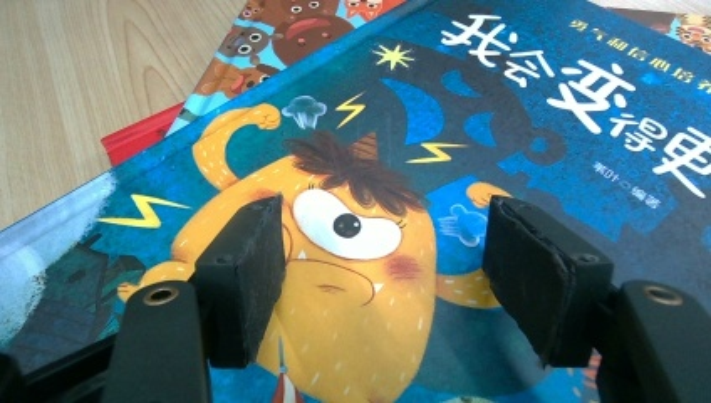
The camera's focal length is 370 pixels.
Q: Measure the spot at [532, 383] to the spot at [336, 291], straight line.
A: 5.5cm
B: 28.0cm
C: 16.3cm
D: 9.5cm
A: A: 5.5cm
Q: Which is closer: the spot at [280, 54], the spot at [532, 383]?
A: the spot at [532, 383]
B: the spot at [280, 54]
A: A: the spot at [532, 383]
Q: Kindly provide the distance between the spot at [280, 54] and the spot at [646, 118].
A: 29.8cm
B: 7.8cm
C: 4.0cm
D: 15.2cm
A: D: 15.2cm
Q: The spot at [589, 68] further away than the spot at [658, 277]?
A: No
B: Yes
A: B: Yes
Q: From the camera, how far is the spot at [336, 291]?
A: 5.6cm
B: 10.3cm
A: B: 10.3cm
Q: Do you think the spot at [646, 118] or the spot at [19, 68] is closer to the camera?
A: the spot at [19, 68]
B: the spot at [646, 118]
A: B: the spot at [646, 118]
